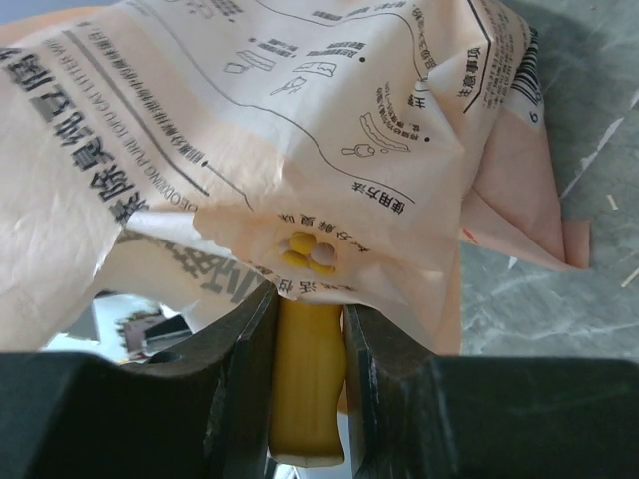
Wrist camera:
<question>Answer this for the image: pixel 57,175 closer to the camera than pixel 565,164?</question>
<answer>Yep</answer>
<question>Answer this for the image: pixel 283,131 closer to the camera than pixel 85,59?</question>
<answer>Yep</answer>
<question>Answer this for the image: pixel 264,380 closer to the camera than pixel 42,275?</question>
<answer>Yep</answer>
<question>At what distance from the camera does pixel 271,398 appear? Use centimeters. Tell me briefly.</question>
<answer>About 11.1 cm.</answer>
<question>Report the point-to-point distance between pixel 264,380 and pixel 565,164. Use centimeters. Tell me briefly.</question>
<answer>It's about 15.5 cm.</answer>
